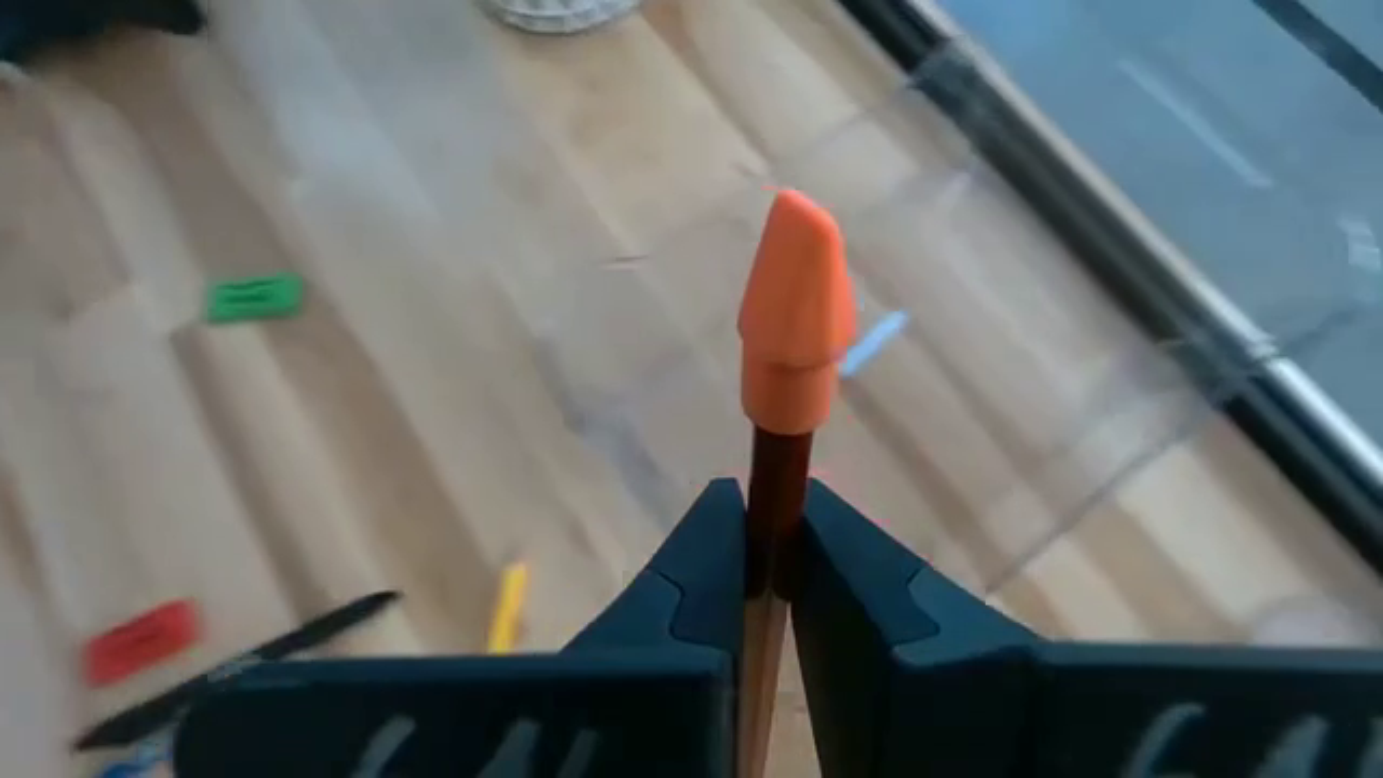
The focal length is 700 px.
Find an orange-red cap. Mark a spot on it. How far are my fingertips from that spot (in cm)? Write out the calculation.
Where the fingertips would meet: pixel (772, 512), depth ≈ 10.9 cm
Orange-red cap: pixel (800, 303), depth ≈ 7.9 cm
Ahead = object depth − fingertip depth = 7.9 − 10.9 = -3.0 cm
Right of the fingertips ≈ 0.0 cm
Down from the fingertips ≈ -2.9 cm
Straight-line distance = √(ahead² + right² + down²) = √((-3.0)² + 0.0² + (-2.9)²) = 4.2 cm
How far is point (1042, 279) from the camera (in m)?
0.358
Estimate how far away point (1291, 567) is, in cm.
31.1
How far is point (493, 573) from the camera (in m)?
0.324
